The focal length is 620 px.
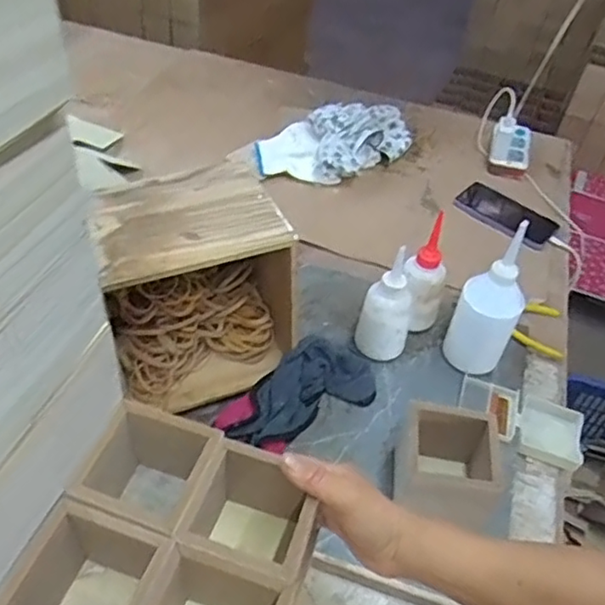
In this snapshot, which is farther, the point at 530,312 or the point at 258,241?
the point at 530,312

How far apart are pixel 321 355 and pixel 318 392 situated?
4.3 centimetres

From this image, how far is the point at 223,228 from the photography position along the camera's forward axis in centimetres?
61.3

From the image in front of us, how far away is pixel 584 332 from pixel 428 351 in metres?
1.190

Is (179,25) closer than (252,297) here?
No

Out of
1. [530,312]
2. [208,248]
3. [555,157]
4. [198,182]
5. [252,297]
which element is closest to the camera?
[208,248]

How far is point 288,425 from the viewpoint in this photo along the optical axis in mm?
689

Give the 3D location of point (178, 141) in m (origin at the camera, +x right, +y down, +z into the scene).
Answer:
(-0.211, -0.273, 1.054)

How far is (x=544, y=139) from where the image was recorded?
1167 mm

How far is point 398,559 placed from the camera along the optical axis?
1.475ft

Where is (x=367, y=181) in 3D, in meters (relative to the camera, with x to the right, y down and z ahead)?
(0.112, -0.208, 1.067)

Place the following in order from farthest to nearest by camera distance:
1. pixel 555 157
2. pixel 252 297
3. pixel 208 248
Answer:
1. pixel 555 157
2. pixel 252 297
3. pixel 208 248

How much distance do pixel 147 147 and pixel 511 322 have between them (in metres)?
0.670

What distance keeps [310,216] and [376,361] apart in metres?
0.348

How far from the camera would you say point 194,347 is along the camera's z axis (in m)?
0.714

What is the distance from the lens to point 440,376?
0.773 metres

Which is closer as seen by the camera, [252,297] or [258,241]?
[258,241]

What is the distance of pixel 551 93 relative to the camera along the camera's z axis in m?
2.107

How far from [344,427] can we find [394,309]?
0.488 ft

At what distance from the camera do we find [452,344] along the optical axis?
2.512ft

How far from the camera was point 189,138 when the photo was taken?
42.06 inches

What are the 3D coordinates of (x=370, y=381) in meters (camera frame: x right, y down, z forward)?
(0.081, 0.093, 0.736)

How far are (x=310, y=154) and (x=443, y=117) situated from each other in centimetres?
31.6
